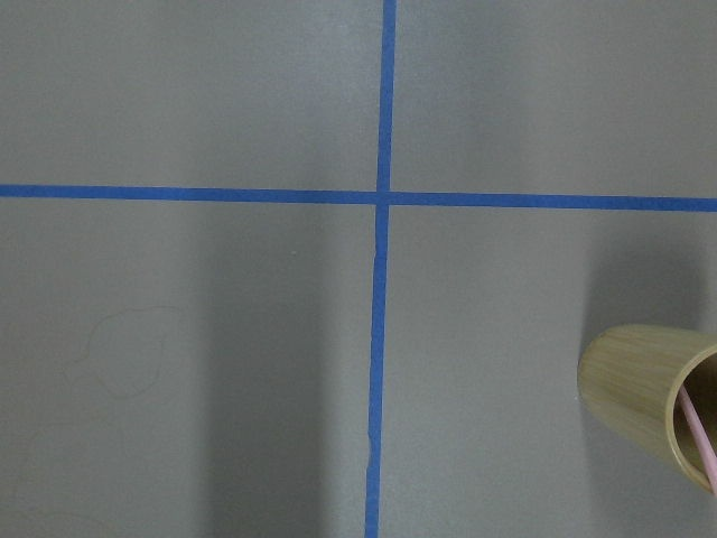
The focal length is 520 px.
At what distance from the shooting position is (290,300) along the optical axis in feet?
1.311

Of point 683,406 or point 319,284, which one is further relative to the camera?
point 319,284

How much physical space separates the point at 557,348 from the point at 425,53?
0.807 ft

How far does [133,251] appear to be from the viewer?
1.341 feet

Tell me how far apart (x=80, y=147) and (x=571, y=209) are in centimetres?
38.8

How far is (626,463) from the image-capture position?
38.0cm

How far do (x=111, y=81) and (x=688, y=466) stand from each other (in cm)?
46.7

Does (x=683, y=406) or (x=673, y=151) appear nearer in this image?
(x=683, y=406)

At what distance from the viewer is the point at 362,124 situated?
401 millimetres

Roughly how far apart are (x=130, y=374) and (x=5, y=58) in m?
0.278

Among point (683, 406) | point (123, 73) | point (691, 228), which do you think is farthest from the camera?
point (123, 73)

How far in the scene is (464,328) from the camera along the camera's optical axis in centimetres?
39.1

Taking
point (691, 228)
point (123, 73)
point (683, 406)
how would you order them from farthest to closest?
point (123, 73) → point (691, 228) → point (683, 406)

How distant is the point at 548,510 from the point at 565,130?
0.284 metres

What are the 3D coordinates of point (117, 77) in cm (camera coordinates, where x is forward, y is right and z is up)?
(41.4, -19.4, 15.2)

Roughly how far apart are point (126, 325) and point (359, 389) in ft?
0.622

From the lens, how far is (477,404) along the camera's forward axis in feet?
1.274

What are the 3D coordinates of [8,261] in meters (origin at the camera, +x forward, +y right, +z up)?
(0.414, -0.282, 0.005)

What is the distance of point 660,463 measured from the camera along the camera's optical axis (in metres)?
0.379

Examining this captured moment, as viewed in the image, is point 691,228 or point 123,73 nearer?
point 691,228

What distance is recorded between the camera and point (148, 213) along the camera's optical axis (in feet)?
1.342

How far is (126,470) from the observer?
0.403 metres

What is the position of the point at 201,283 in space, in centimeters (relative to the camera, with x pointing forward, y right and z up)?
(40.4, -12.4, -1.2)
